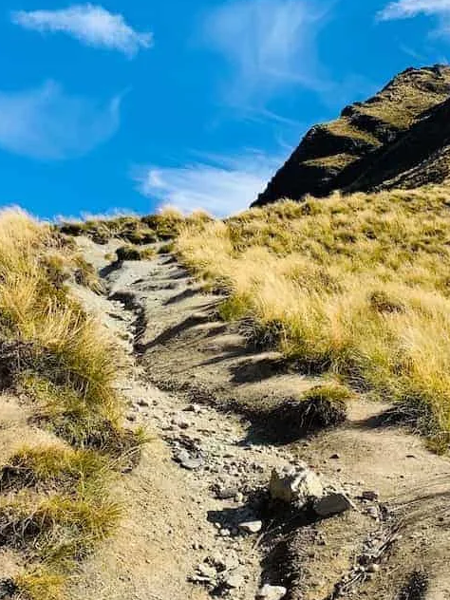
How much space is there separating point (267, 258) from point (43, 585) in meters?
13.5

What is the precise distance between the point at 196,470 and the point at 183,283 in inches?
354

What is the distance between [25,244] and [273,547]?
8.09m

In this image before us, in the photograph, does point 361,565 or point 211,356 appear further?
point 211,356

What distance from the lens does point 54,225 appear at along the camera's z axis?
21.3 meters

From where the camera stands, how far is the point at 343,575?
4761mm

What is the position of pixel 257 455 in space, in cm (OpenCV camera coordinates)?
(35, 163, 721)

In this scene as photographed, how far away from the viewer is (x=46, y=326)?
297 inches

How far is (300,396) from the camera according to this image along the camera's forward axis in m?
8.11

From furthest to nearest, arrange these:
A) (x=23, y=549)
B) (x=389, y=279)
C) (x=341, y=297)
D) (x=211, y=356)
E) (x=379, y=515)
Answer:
(x=389, y=279)
(x=341, y=297)
(x=211, y=356)
(x=379, y=515)
(x=23, y=549)

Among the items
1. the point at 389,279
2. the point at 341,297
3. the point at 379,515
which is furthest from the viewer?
the point at 389,279

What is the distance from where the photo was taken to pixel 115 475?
228 inches

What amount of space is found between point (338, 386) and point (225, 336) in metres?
3.14

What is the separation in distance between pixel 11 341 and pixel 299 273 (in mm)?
8882

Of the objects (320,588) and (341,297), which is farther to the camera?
(341,297)

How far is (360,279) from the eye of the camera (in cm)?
1539

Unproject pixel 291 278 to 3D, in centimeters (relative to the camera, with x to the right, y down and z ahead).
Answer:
(146, -48, 1457)

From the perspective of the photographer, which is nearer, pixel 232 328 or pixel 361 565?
pixel 361 565

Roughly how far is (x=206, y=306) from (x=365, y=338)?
380cm

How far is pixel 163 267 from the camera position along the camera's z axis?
60.0 ft

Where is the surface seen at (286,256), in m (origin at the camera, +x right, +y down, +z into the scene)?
(1.69, -1.21, 18.37)

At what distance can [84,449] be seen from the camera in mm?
5902

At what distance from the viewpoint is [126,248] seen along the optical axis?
2090 cm
